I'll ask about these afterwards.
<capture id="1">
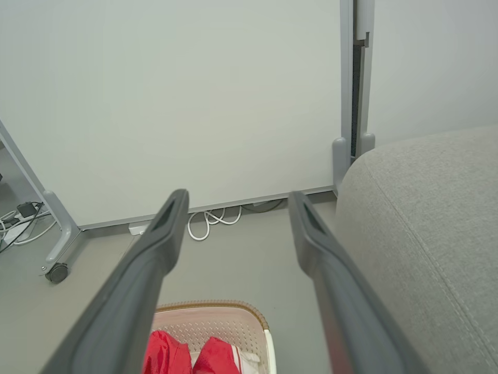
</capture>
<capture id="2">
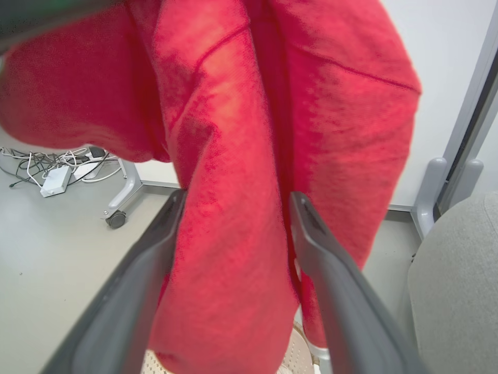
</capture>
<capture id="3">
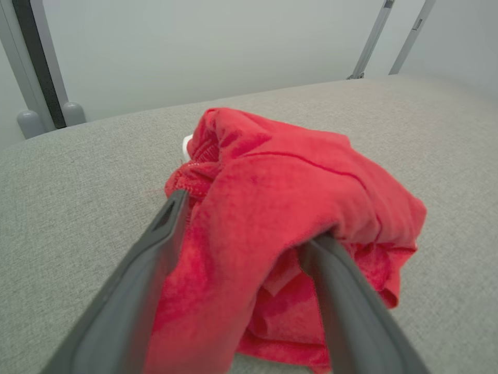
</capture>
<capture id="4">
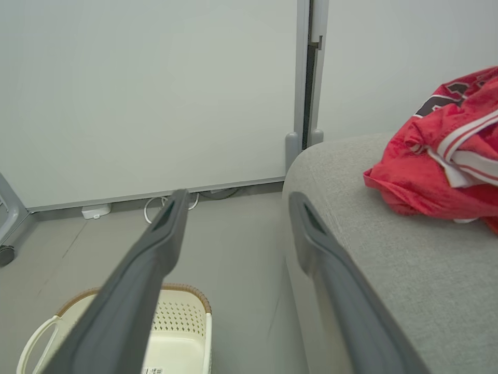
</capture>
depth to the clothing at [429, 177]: 26.5 centimetres
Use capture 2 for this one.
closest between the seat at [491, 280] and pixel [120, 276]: Pixel [120, 276]
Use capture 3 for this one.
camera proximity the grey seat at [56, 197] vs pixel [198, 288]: Pixel [198, 288]
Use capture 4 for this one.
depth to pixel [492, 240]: 25.3 centimetres
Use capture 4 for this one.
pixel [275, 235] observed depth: 77.8 centimetres
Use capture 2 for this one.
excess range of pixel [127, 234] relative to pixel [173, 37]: 76.3 centimetres
